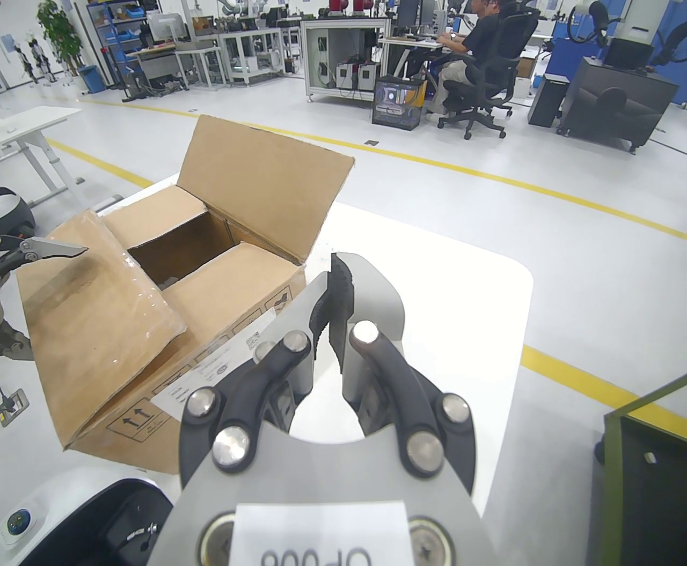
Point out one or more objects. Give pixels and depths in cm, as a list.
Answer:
- white label [214, 369]: 24.8 cm

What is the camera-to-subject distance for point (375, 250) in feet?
1.735

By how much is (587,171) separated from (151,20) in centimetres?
639.8

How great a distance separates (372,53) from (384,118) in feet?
4.182

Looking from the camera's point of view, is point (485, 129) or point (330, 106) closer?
point (485, 129)

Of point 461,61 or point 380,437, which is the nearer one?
point 380,437

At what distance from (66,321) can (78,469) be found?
60.6 centimetres

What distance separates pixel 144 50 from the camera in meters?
3.866

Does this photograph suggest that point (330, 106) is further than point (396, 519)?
Yes

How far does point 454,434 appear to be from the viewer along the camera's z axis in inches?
2.52

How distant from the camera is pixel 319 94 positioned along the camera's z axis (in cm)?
321.6

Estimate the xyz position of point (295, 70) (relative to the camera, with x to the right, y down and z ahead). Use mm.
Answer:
(-737, -3811, 4656)

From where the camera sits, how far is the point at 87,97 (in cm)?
447.2

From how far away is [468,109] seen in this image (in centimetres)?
243.3

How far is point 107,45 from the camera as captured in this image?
157.78 inches

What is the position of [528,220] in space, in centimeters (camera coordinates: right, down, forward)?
(119.7, -33.2, 153.4)

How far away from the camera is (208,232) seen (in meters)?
0.425

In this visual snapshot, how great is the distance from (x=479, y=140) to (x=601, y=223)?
133.4 cm
